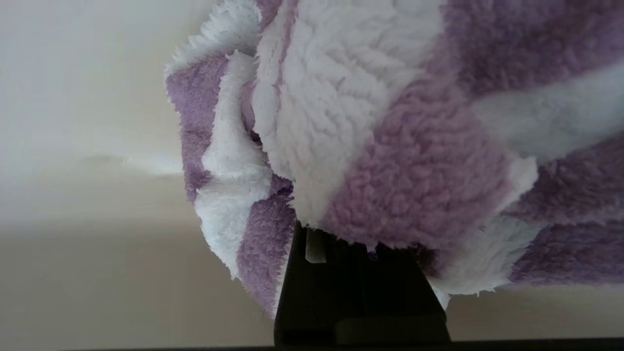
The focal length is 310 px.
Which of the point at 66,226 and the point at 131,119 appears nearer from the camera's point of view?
the point at 131,119

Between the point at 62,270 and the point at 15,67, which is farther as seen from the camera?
the point at 62,270

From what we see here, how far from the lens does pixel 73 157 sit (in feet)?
0.532

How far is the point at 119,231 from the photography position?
190 mm

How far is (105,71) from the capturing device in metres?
0.134

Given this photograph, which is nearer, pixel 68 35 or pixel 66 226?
pixel 68 35

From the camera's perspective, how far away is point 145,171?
0.161 meters

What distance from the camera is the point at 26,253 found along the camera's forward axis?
18.8 cm

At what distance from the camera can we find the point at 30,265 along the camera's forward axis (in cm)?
18.6

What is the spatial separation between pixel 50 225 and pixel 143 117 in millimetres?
113

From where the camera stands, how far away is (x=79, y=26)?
12.4 centimetres

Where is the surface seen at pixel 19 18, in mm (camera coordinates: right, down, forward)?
(-119, -64, 126)

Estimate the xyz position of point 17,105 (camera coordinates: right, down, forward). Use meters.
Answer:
(-0.141, -0.035, 0.148)

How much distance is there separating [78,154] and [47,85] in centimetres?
3.6

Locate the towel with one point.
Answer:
(390, 146)

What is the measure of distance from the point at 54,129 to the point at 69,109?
0.017 meters

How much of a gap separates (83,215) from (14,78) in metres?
0.083

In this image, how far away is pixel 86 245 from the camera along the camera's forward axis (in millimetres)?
192
